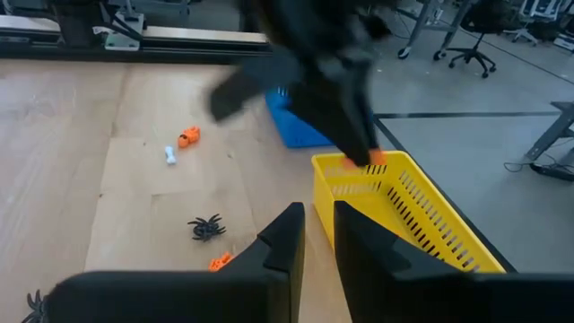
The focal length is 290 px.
gripper needs to line up with the black spider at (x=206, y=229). which way should it move sideways, left or right?
left
In the wrist camera image, does the blue bin at (x=300, y=135) need to be moved right or left to be at the black spider?
left
right or left: which way should the yellow bin at (x=389, y=191) be moved, in this photo, to come into line with the gripper?
left
If the gripper has to get away from the black spider, which way should it move vertically in the image, down or up?
up
The blue bin at (x=300, y=135) doesn't move. Which direction in the frame, up or down, does the yellow bin at (x=389, y=191) have to travel to reach it?
up
